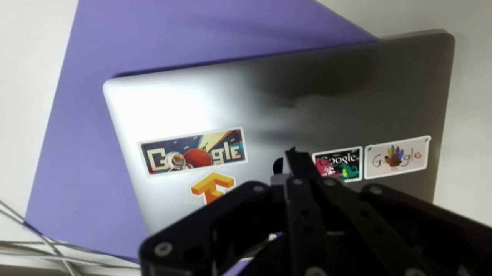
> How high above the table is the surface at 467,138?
0.0 inches
